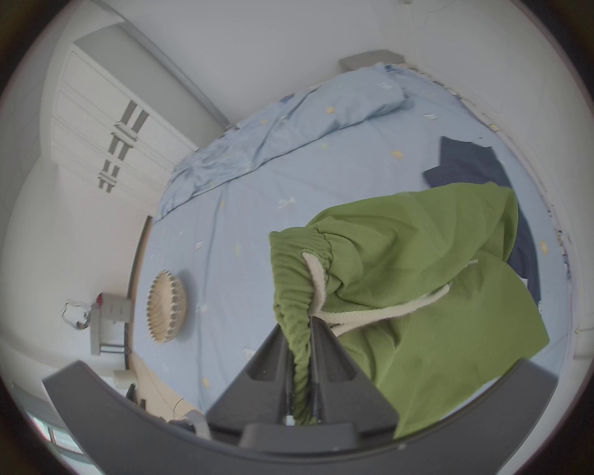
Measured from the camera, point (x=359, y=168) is 38.3 centimetres away.
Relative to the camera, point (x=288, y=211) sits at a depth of 43.1 centimetres.
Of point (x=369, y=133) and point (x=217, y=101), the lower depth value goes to point (x=369, y=133).
